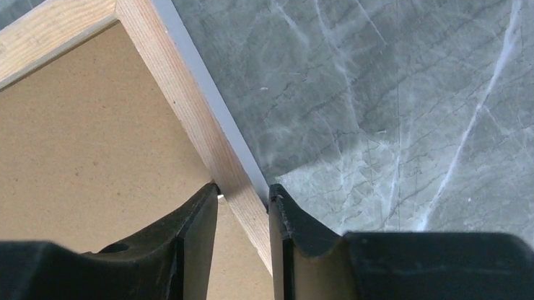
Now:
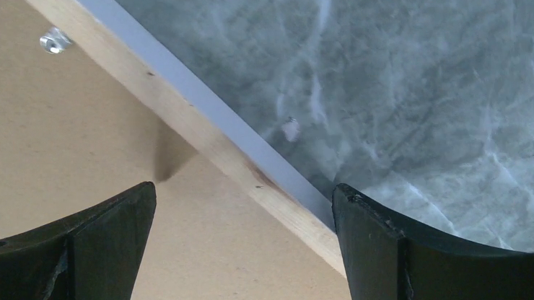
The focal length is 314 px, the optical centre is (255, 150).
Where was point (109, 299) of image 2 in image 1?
on the gripper
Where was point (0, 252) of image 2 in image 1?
on the gripper
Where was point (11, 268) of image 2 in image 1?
on the gripper
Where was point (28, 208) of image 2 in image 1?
out of view
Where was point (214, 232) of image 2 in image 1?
out of view
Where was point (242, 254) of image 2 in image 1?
out of view
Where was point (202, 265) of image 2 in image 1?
out of view
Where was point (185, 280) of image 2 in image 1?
out of view
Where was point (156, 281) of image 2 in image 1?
out of view
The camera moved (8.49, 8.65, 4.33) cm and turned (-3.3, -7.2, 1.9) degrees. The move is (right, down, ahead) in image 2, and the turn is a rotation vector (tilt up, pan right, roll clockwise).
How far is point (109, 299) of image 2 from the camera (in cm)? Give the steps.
In image 1: it moves with the camera, so can't triangulate
Estimated depth ≈ 10.3 cm
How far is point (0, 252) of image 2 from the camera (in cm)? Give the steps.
In image 1: it moves with the camera, so can't triangulate
Estimated depth ≈ 6.5 cm
